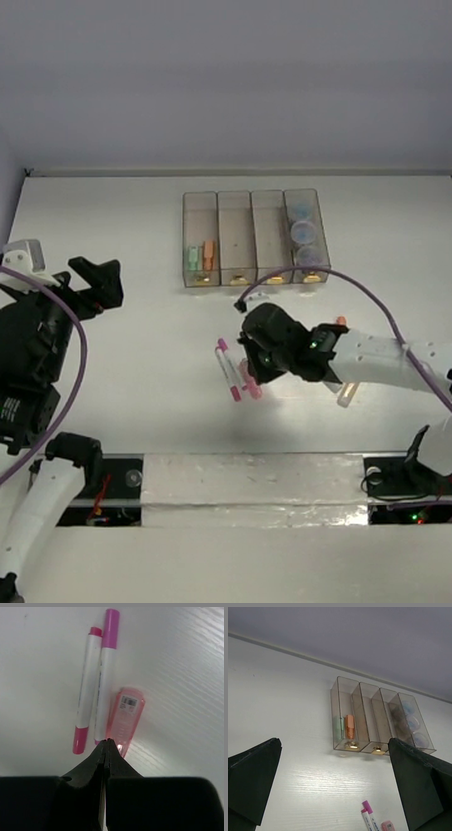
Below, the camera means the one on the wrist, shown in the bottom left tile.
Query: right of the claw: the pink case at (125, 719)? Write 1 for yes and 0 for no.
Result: 1
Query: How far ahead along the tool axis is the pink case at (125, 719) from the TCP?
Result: Roughly 1.1 inches ahead of the tips.
